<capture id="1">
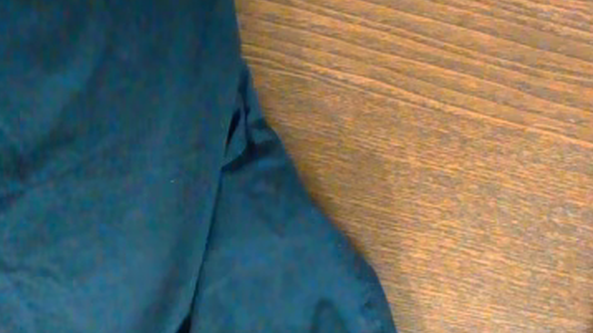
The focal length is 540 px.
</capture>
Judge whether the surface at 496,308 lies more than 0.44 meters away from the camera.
No

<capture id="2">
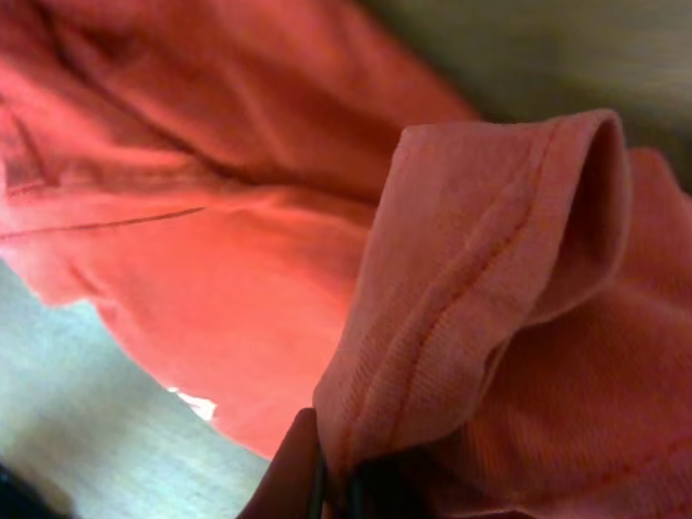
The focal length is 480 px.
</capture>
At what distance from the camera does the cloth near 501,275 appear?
0.08 meters, roughly.

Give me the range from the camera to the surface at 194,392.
Maybe 0.23 meters.

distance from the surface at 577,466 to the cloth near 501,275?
That's roughly 0.04 meters.

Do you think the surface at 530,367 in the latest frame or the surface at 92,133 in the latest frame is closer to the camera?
The surface at 530,367 in the latest frame, I think.

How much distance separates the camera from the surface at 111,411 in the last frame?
It's about 0.30 meters away.

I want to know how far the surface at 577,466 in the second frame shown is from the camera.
Its depth is about 0.08 meters.

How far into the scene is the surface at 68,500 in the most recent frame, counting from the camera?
Close to 0.37 meters.

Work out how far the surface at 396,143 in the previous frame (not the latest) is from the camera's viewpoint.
Around 0.22 meters.

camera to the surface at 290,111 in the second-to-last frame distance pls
Estimated at 0.23 meters.

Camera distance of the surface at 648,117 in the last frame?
I'd estimate 0.14 meters.

